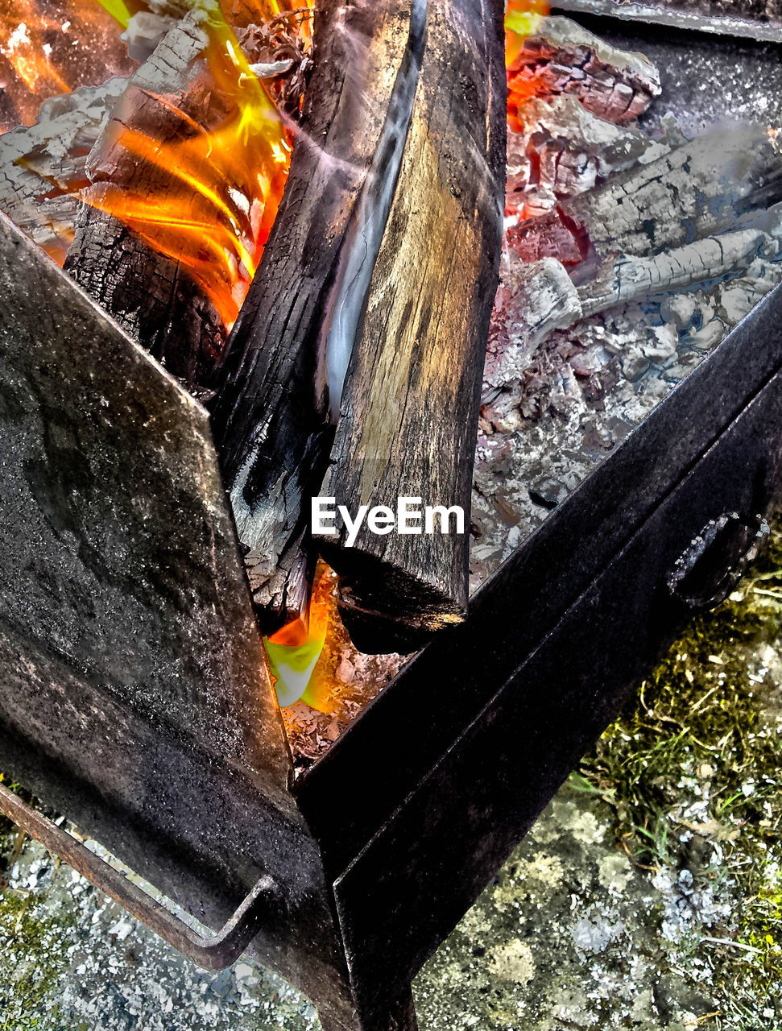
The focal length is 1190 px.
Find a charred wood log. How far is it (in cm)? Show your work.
Pixel: (121, 247)
Edge pixels: (148, 349), (176, 25)
Span in pixels = √((176 - 148)² + (349 - 25)²) = 325 px
Physical span ≈ 19.0 cm
Distance = focal length × physical span / span in pixels = 1190 × 19.0 / 325 = 69.6 cm
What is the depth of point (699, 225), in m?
0.867
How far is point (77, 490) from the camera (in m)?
0.517
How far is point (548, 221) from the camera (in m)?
0.848
